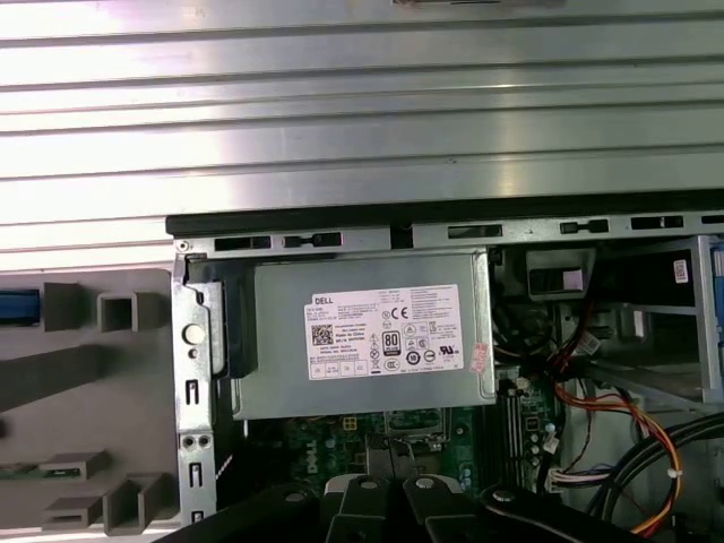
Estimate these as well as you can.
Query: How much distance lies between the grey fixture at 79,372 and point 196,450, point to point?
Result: Around 0.20 m
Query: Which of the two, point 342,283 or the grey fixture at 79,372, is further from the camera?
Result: The grey fixture at 79,372
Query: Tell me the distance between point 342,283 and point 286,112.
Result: Around 0.22 m
